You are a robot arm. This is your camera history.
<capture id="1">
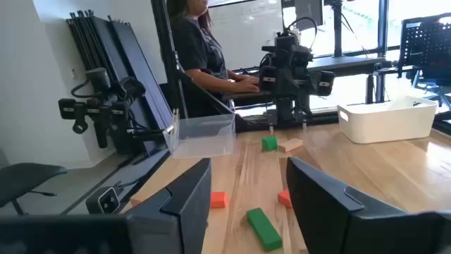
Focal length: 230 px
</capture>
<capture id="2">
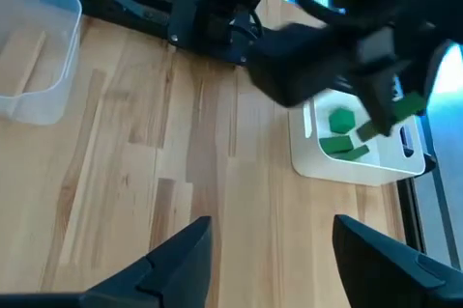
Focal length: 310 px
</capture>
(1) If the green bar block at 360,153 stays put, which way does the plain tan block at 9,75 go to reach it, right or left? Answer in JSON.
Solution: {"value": "right"}
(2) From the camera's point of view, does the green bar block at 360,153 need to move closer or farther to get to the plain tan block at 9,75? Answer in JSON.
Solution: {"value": "closer"}
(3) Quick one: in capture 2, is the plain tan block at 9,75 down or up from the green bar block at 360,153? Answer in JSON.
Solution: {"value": "up"}
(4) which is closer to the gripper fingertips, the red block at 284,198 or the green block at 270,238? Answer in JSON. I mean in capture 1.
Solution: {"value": "green block"}
